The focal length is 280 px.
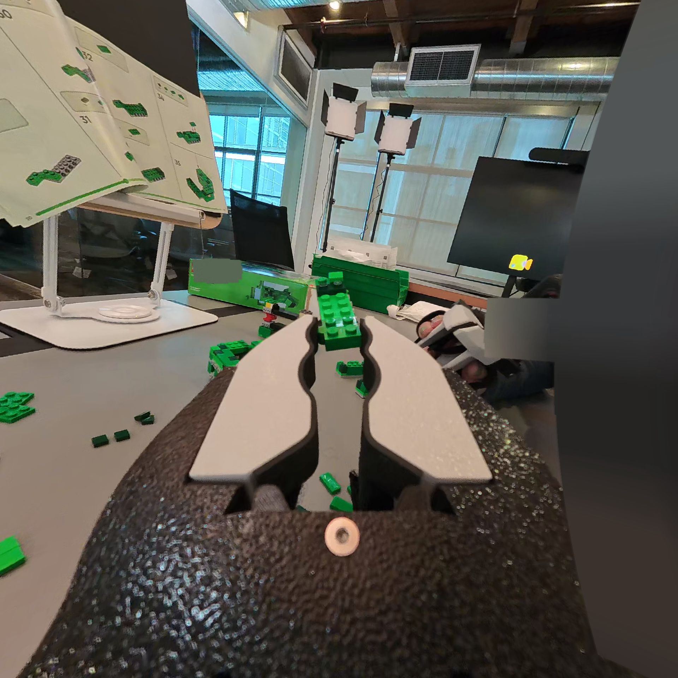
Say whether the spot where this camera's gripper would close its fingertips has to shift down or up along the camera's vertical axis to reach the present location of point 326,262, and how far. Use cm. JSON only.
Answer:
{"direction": "up", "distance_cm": 22.5}

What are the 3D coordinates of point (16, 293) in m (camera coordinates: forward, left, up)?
(2.253, 2.552, 0.357)

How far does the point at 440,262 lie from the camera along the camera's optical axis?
426.2 centimetres

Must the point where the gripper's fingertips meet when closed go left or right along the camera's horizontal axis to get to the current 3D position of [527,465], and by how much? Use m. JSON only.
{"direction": "right", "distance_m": 0.043}

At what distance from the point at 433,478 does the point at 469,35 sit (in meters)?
4.931

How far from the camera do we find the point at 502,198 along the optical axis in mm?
2638

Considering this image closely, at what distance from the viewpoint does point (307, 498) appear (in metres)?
0.188

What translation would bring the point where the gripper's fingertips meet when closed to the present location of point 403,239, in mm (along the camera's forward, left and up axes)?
(4271, -1005, 1539)

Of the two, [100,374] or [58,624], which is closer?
[58,624]

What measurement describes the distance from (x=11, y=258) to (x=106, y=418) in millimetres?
4228

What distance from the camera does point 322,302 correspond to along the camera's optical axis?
14.9 cm

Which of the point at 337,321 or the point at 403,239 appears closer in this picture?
the point at 337,321

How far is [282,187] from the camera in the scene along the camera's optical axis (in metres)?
4.421

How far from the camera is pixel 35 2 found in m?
0.261

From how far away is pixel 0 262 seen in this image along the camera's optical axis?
110.84 inches

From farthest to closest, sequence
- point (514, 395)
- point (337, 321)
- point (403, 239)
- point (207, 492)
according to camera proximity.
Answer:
1. point (403, 239)
2. point (514, 395)
3. point (337, 321)
4. point (207, 492)

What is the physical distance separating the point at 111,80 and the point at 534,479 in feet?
1.776

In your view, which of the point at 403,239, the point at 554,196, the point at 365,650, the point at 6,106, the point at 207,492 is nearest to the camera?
the point at 365,650

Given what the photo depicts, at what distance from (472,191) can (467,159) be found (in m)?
1.663

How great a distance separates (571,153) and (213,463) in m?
3.303

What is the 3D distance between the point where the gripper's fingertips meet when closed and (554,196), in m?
3.267

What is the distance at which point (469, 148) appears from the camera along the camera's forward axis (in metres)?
3.858

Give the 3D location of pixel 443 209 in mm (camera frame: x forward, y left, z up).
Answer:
(4126, -1519, 1882)

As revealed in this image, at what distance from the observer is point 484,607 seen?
1.65 inches

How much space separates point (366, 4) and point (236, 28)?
1377 millimetres

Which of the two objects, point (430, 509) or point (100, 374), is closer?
point (430, 509)

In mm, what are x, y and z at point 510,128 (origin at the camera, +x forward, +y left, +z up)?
(3640, -2190, 2700)
